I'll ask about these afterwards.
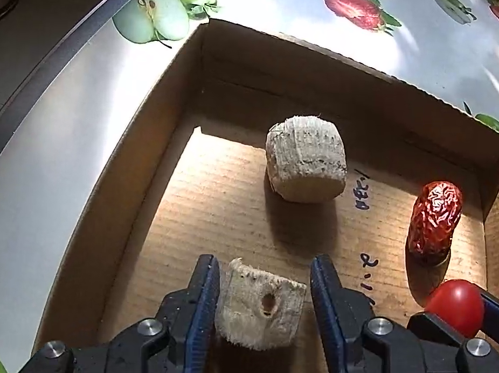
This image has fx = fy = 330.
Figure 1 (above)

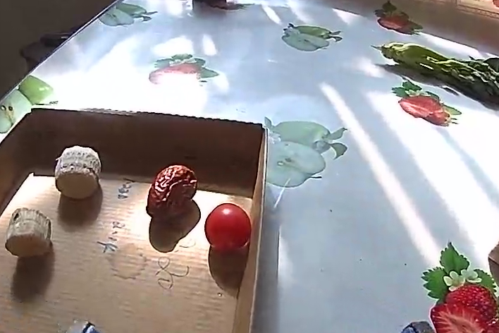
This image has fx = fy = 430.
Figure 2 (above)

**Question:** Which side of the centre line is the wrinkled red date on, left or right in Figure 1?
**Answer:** Right

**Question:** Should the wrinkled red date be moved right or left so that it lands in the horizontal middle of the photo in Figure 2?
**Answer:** Right

